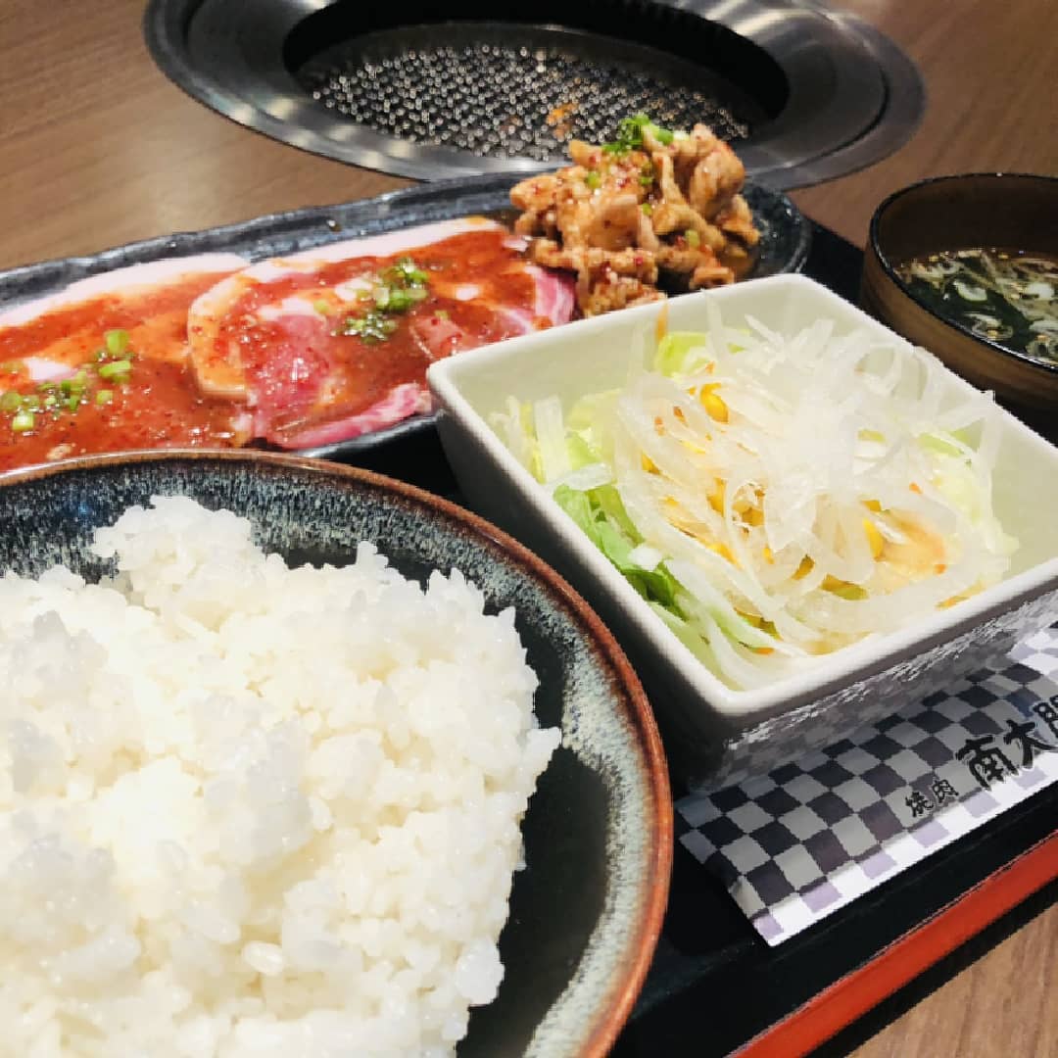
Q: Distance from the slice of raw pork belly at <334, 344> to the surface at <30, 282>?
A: Roughly 0.103 m
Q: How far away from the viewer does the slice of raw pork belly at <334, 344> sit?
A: Roughly 0.460 m
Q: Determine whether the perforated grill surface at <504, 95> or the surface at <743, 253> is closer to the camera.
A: The surface at <743, 253>
